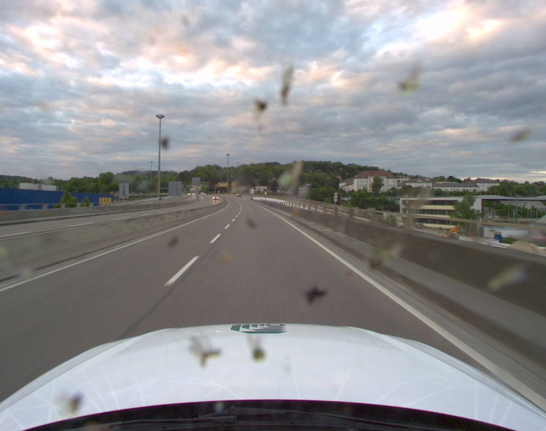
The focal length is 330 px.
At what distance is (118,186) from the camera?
7685 centimetres

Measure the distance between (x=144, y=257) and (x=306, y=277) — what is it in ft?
15.3

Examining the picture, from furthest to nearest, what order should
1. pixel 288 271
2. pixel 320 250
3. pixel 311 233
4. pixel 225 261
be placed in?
pixel 311 233 → pixel 320 250 → pixel 225 261 → pixel 288 271

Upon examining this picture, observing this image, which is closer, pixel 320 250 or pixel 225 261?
pixel 225 261

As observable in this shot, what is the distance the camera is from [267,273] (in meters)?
6.86

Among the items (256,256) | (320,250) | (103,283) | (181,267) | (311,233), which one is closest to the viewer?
(103,283)

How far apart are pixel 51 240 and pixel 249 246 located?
18.7 feet

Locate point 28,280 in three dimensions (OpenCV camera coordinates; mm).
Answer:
(-4692, 1240, 6191)

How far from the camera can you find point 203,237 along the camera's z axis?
1351 centimetres

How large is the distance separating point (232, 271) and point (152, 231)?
9798 millimetres

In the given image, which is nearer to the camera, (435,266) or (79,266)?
(435,266)

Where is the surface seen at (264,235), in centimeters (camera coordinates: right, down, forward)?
(-37, 82, 1439)

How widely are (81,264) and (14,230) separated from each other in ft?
36.6

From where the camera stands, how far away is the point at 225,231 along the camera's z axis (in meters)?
16.3

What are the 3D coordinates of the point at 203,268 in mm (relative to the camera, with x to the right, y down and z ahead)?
(-1551, 1151, 7402)

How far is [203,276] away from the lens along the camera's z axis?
6.68 meters

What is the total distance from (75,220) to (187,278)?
67.2 feet

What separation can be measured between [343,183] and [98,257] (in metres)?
54.5

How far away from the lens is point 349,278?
21.8ft

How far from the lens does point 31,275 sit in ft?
22.3

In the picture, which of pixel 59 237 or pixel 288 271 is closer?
pixel 288 271

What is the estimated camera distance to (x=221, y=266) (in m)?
7.63

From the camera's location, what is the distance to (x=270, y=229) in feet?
55.8
